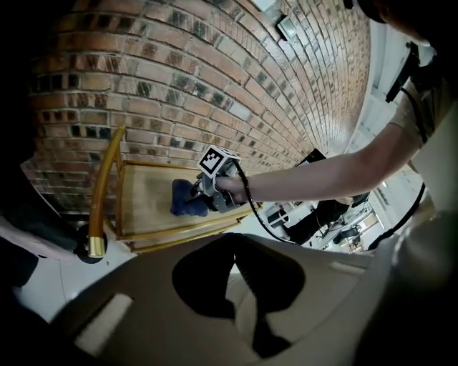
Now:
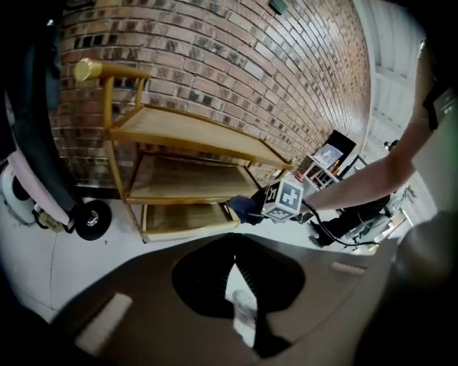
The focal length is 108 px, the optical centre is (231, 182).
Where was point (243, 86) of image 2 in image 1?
[227, 128]
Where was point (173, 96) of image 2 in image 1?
[153, 144]
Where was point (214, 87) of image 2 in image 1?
[195, 133]
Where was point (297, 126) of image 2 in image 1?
[277, 152]
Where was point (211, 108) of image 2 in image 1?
[193, 151]
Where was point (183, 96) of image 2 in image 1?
[164, 144]
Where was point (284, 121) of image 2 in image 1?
[265, 151]
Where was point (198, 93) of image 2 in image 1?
[179, 139]
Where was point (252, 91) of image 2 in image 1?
[236, 132]
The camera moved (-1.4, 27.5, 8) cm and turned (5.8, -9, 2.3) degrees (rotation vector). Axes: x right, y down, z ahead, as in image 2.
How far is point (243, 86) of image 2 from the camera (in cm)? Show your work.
In image 1: (227, 128)
Lens distortion: too large to triangulate
Estimated depth ≈ 43.7 cm
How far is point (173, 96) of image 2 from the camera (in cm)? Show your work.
In image 1: (153, 144)
Lens distortion: too large to triangulate
Estimated depth ≈ 37.0 cm
